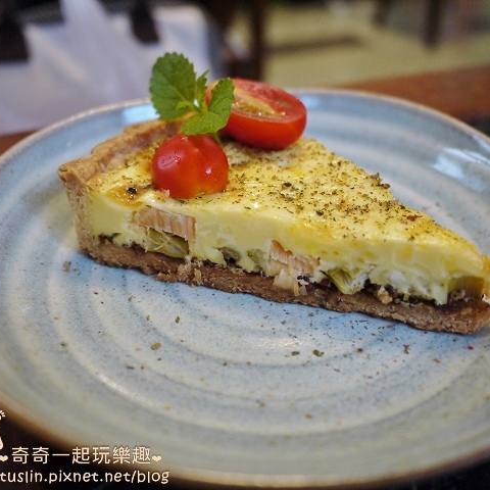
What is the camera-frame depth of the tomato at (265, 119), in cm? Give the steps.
Edges: (231, 109), (306, 123)
Physical size across the view: about 2.6 cm
Size in pixels = sqrt((306 - 231)^2 + (123 - 109)^2) = 76 px
Focal length: about 530 px
Depth = focal length * physical size / size in pixels = 530 * 2.6 / 76 = 18.1 cm
